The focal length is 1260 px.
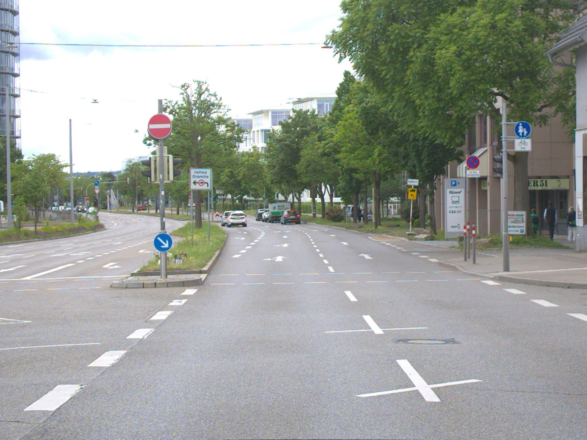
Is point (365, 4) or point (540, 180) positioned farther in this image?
point (540, 180)

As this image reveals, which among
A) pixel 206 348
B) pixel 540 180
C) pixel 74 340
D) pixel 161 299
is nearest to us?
pixel 206 348

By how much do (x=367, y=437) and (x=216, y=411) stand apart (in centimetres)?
155

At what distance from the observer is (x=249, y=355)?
13936 millimetres

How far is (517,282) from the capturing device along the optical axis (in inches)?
1067

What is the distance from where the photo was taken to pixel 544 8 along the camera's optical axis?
44756mm

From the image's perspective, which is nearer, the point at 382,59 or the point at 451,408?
the point at 451,408

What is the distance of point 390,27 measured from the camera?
46412 mm

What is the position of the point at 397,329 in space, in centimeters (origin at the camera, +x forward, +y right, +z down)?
(1698, 141, 147)

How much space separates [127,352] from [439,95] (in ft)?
106

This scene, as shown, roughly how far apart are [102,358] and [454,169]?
56.1m

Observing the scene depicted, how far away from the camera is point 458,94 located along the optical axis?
45047 mm

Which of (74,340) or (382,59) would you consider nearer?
(74,340)

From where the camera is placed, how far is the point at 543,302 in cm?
2151

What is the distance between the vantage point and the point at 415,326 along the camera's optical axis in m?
17.4

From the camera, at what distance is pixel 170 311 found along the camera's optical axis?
20563 mm

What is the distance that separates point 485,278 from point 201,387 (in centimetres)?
1880

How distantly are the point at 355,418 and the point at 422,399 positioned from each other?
115 cm

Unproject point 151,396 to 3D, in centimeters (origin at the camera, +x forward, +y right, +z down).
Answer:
(1090, -123, 152)

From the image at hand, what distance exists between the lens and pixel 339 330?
17.0 m

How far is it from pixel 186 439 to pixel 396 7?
38358mm

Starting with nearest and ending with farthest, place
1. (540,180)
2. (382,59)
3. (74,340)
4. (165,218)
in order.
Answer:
(74,340) → (165,218) → (382,59) → (540,180)

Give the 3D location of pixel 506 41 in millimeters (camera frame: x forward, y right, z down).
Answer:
(42710, 7253, -6042)
